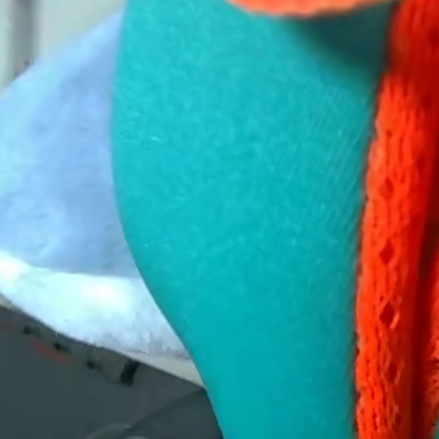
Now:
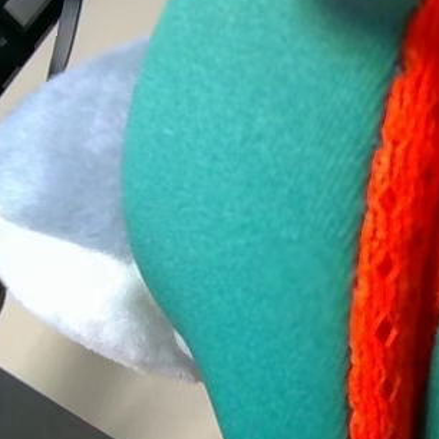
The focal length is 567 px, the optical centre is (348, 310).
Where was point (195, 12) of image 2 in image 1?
moved
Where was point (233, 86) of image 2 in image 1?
moved
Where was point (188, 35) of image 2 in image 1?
moved
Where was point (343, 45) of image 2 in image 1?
moved
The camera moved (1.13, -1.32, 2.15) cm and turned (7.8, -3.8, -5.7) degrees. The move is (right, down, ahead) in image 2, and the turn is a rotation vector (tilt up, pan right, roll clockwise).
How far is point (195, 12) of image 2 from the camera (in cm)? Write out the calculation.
Same point in image 1: it moved, so can't triangulate
Depth by eye: about 5.9 cm
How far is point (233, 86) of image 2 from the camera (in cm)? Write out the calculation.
Same point in image 1: it moved, so can't triangulate
Depth by eye: about 6.1 cm
